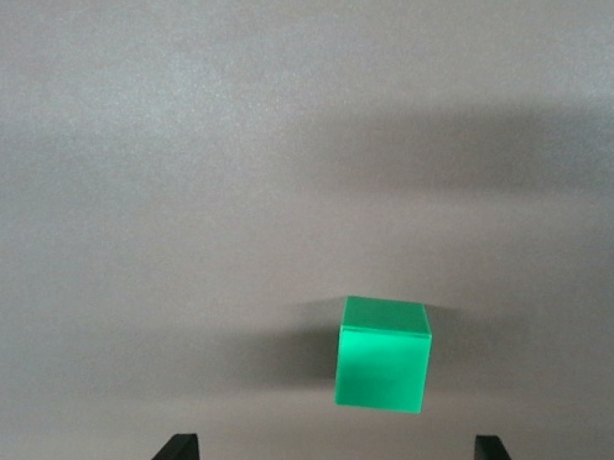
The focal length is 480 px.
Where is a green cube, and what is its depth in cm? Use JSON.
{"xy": [384, 333], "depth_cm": 18.4}
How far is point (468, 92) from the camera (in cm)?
18.8
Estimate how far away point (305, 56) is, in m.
0.19
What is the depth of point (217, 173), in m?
0.20
